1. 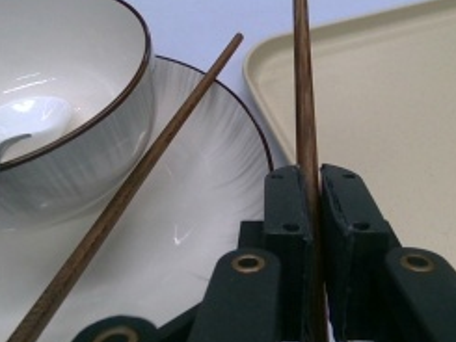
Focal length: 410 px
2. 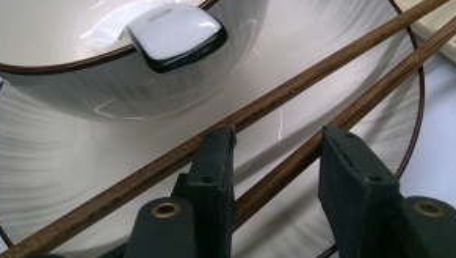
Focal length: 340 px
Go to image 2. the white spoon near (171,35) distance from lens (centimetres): 7.1
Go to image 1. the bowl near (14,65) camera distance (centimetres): 19.8
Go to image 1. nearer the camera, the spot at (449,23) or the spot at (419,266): spot at (419,266)
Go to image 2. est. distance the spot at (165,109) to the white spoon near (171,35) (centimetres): 5.4
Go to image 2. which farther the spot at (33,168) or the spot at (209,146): spot at (33,168)
